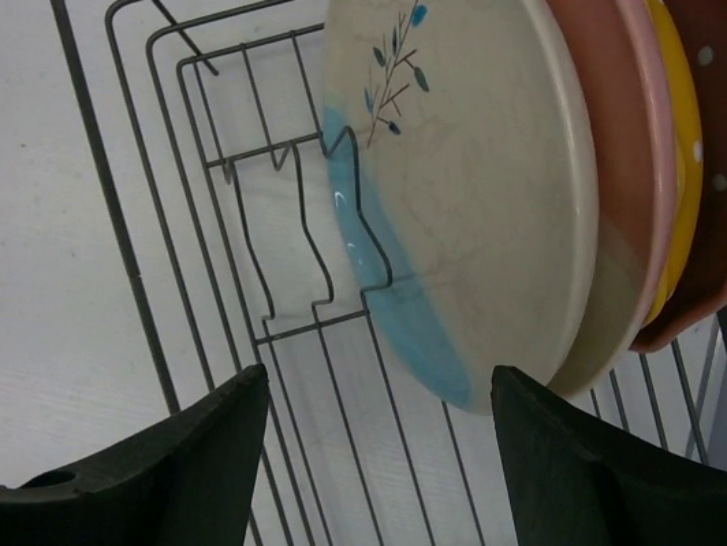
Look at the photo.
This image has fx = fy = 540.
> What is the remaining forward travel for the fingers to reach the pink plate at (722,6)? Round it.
Approximately 0.09 meters.
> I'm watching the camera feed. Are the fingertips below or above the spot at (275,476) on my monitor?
In the image, the fingertips are above the spot at (275,476).
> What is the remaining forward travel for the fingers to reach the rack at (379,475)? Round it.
Approximately 0.06 meters.
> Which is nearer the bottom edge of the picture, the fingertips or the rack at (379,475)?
The rack at (379,475) is closer to the bottom edge than the fingertips.
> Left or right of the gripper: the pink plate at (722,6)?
That's right.
